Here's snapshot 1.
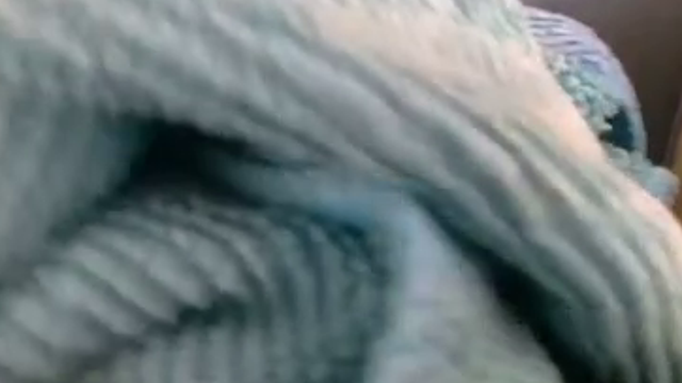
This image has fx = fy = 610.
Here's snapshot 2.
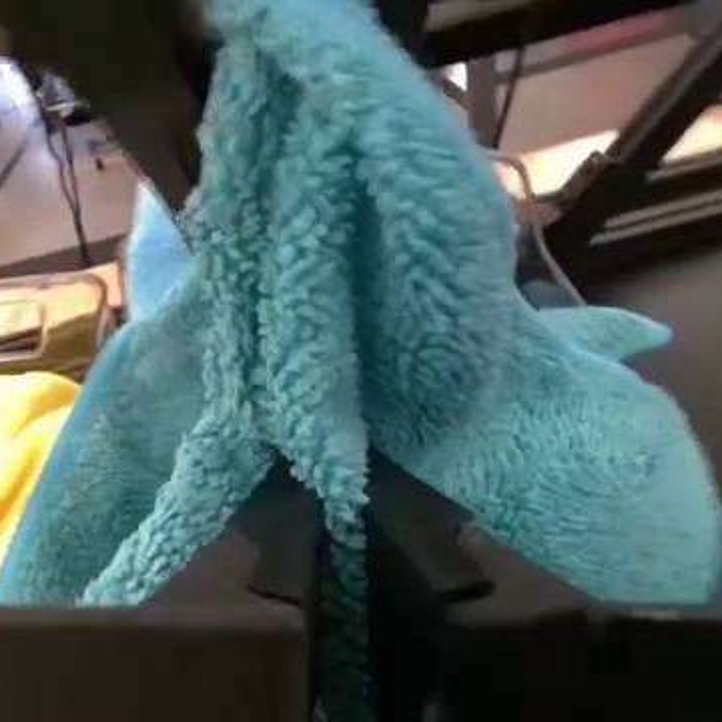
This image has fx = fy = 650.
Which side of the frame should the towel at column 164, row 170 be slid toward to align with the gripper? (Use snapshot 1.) Right.
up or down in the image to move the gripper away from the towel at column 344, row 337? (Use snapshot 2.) Down.
